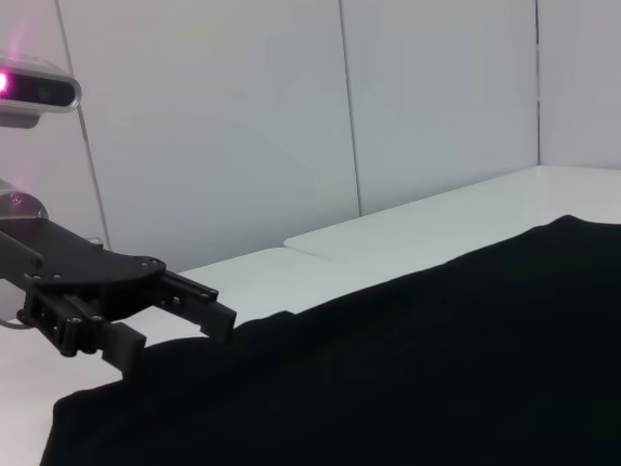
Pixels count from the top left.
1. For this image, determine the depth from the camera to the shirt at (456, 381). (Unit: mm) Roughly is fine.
Approx. 474 mm.
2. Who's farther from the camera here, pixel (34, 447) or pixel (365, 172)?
Pixel (365, 172).
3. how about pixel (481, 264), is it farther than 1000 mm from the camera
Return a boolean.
False
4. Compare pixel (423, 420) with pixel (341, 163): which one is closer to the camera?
Pixel (423, 420).
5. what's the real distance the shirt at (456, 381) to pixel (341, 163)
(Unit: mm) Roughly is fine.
Approx. 631 mm.
